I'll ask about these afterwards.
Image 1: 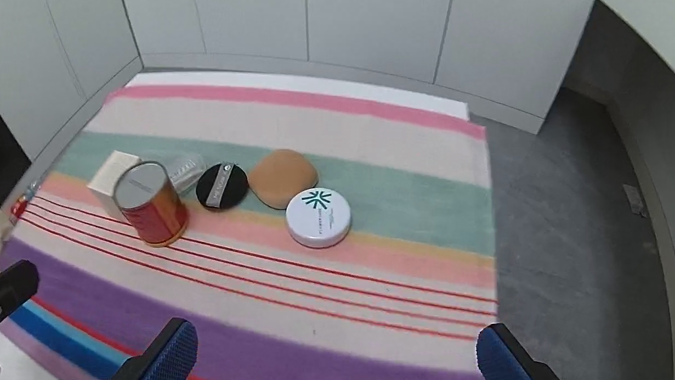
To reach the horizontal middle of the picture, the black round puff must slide right.
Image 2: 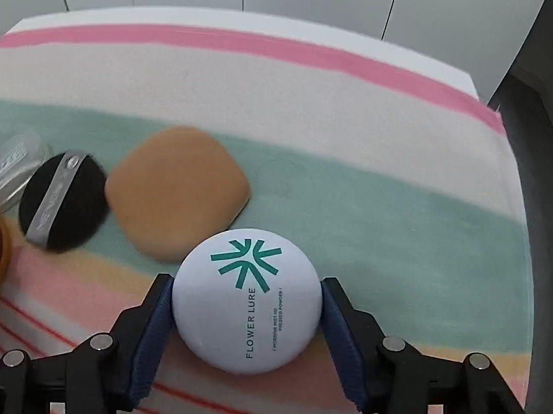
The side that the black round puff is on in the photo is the left.
